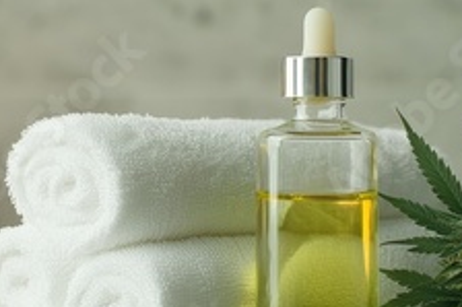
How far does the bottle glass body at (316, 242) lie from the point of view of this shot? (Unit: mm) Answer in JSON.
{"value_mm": 911}
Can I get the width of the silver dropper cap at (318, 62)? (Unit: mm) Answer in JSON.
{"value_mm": 27}
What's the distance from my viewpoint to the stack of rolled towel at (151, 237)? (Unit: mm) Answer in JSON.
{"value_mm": 934}
